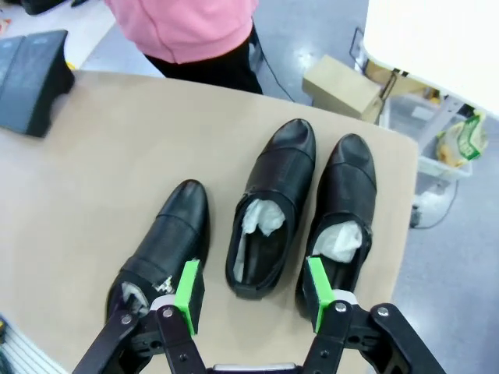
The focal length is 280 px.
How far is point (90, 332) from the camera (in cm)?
38.1
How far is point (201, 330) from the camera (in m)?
0.372
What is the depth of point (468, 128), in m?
1.040
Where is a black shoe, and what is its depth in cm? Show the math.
Pixel: (277, 185)
Edges: (242, 198), (299, 217)
Size in the image = sqrt((299 - 242)**2 + (217 - 198)**2) = 60 px
True size ~ 7.2 cm
Distance from the camera = focal length * true size / size in the image = 280 * 7.2 / 60 = 33.6 cm
